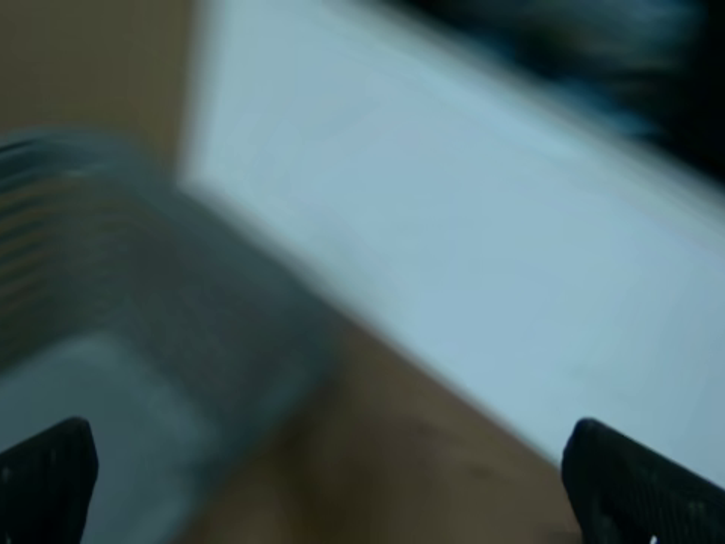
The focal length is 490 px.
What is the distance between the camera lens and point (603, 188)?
0.496 meters

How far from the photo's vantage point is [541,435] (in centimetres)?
67.1

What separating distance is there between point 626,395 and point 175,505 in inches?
19.70

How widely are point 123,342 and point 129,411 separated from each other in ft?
0.263

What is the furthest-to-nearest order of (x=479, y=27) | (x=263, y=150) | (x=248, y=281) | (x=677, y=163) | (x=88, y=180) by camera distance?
1. (x=263, y=150)
2. (x=479, y=27)
3. (x=677, y=163)
4. (x=88, y=180)
5. (x=248, y=281)

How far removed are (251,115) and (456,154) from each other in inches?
11.76

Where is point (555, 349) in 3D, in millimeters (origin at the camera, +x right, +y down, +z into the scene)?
(229, 93, 603)

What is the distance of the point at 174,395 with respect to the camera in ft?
1.672

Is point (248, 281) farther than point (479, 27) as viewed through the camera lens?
No

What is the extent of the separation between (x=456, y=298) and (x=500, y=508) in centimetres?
25.8

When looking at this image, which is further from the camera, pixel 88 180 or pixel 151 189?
pixel 88 180

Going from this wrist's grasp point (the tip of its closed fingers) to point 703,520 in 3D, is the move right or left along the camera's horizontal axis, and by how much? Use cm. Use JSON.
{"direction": "right", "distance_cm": 5.1}

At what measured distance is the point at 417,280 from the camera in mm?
658

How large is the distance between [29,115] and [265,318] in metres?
0.369

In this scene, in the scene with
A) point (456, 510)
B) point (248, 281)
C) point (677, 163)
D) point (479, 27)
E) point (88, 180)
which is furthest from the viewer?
point (456, 510)

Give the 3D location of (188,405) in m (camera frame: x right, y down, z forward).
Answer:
(-0.185, 0.142, 0.507)

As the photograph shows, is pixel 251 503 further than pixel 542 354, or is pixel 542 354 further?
pixel 542 354

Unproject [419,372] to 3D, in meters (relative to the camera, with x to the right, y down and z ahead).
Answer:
(0.078, 0.142, 0.700)

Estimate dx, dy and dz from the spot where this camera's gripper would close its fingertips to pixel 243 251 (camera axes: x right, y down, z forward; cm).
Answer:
(-8.2, -4.9, 27.4)

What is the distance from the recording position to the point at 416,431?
63.3 centimetres

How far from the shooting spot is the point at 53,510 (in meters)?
0.079

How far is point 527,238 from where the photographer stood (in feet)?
1.825

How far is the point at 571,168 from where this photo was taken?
0.503 meters

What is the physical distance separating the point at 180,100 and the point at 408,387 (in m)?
0.511

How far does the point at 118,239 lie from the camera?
0.441m

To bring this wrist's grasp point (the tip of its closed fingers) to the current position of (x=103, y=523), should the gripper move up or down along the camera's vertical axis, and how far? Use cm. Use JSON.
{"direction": "down", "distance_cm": 18.7}

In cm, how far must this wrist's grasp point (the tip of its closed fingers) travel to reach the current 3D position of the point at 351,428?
53.3
